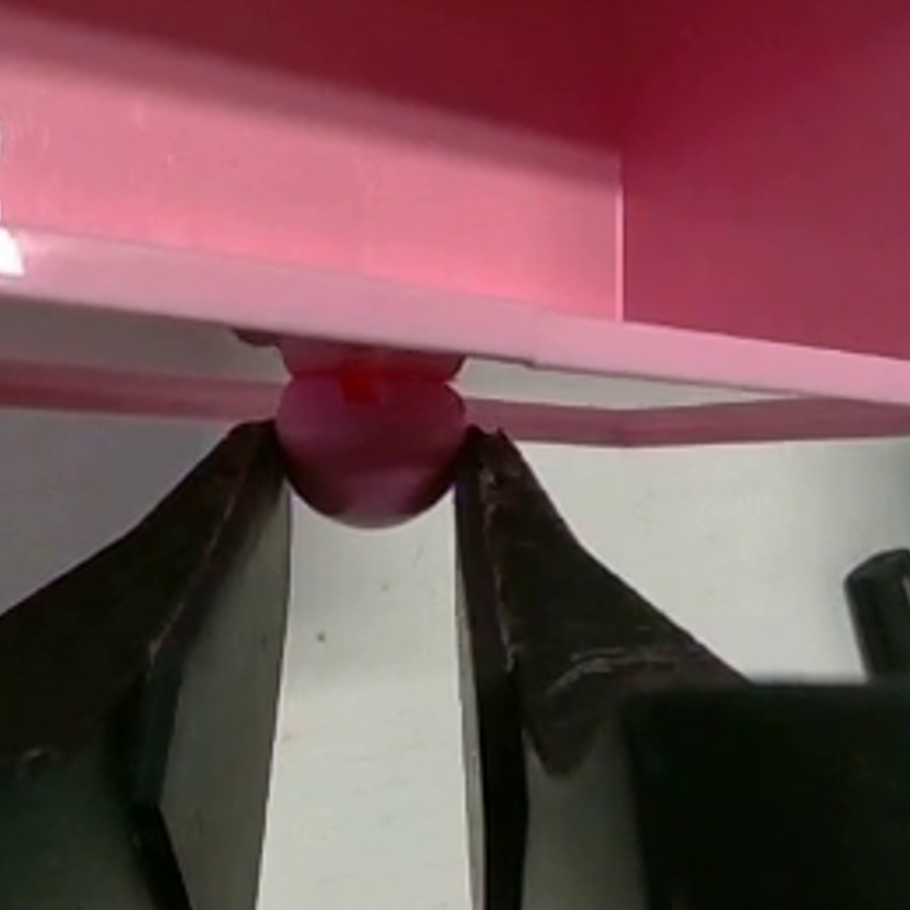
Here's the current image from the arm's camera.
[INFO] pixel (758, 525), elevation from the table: 0.0 centimetres
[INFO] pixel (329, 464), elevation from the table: 12.1 centimetres
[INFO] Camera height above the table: 22.9 centimetres
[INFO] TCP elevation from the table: 10.8 centimetres
